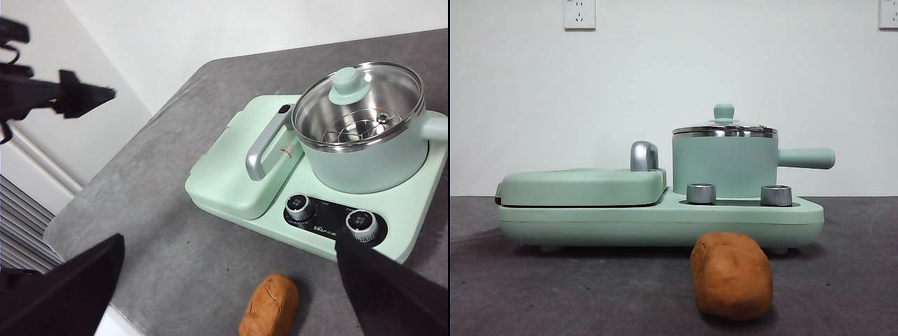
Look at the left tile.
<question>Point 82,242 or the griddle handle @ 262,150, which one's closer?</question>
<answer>griddle handle @ 262,150</answer>
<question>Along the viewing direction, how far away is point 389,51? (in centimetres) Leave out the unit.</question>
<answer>67.8</answer>
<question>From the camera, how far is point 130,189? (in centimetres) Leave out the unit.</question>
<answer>78.1</answer>
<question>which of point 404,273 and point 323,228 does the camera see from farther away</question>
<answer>point 323,228</answer>
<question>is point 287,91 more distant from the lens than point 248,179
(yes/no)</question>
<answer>yes</answer>
